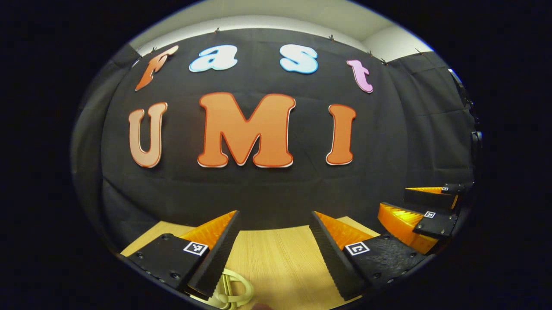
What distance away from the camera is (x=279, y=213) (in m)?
0.613

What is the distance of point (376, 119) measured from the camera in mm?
612

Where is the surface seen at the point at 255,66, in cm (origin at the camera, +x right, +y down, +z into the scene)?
(-9.1, -45.2, 47.5)

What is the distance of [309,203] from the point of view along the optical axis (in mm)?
629

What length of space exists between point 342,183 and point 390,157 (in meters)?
0.446

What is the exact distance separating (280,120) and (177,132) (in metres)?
0.441

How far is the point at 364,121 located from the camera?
23.58 inches

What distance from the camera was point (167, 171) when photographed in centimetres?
48.6

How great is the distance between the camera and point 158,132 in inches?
17.31

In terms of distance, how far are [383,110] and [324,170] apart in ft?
1.933

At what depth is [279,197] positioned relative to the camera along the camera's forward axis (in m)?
0.595

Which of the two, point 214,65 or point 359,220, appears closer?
point 214,65

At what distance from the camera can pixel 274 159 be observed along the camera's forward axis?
1.828 ft

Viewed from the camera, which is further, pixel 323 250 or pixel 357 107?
pixel 357 107

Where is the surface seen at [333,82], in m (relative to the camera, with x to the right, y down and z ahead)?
(0.275, -0.406, 0.534)

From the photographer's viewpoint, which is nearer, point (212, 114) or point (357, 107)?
point (212, 114)

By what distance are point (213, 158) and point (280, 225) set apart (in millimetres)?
493

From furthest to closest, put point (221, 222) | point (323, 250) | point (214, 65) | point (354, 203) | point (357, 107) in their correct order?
point (354, 203) → point (357, 107) → point (214, 65) → point (221, 222) → point (323, 250)

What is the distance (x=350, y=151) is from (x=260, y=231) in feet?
2.116

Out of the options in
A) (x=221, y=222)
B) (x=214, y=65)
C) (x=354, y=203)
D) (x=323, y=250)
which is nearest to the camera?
(x=323, y=250)

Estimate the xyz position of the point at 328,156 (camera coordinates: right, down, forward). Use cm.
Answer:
(23.8, -0.5, 59.5)

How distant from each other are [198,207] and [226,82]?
2.127ft

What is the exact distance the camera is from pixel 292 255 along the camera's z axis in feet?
1.359
